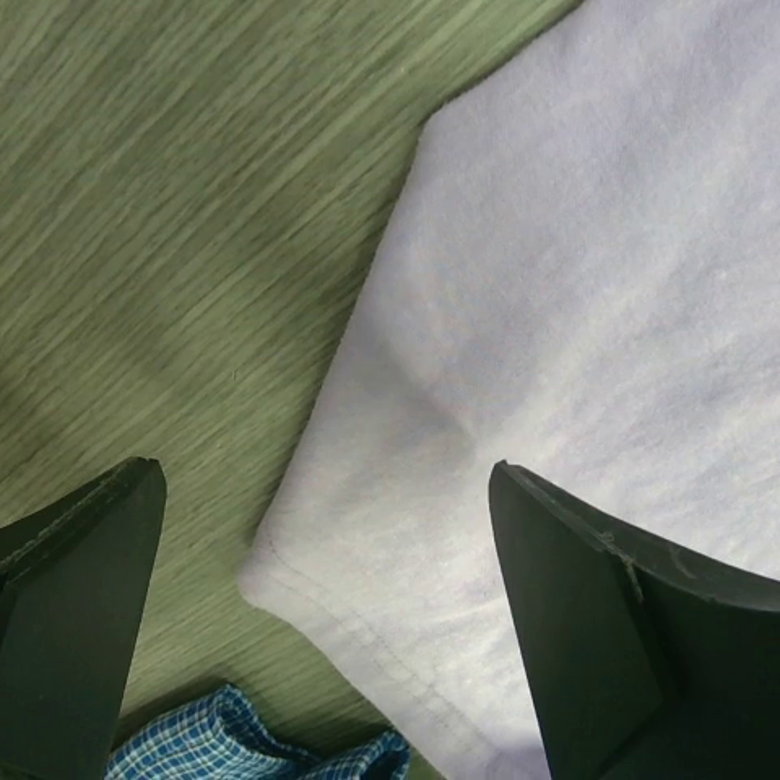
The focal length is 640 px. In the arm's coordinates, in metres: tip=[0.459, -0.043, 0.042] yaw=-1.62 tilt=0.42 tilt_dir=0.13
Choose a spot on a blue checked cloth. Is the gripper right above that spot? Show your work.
Blue checked cloth: pixel (225, 740)
Where the gripper would land: (333, 418)
Offset right in the picture ~ -0.035 m
Offset up in the picture ~ -0.117 m
Picture right, in the arm's axes = (cos(yaw), sin(yaw)) = (cos(-1.62), sin(-1.62)) = (-0.049, -0.999)
Picture up, in the arm's axes = (-sin(yaw), cos(yaw)) = (0.999, -0.049)
Move = offset right * picture right + offset up * picture up = -0.035 * (-0.049, -0.999) + (-0.117) * (0.999, -0.049) = (-0.115, 0.041) m
New position = tip + move = (0.459, -0.043) + (-0.115, 0.041) = (0.344, -0.002) m
Distance to move = sqrt((-0.115)**2 + 0.041**2) = 0.122 m
Lined up (within 0.02 m)? 0.122 >= 0.02, so no
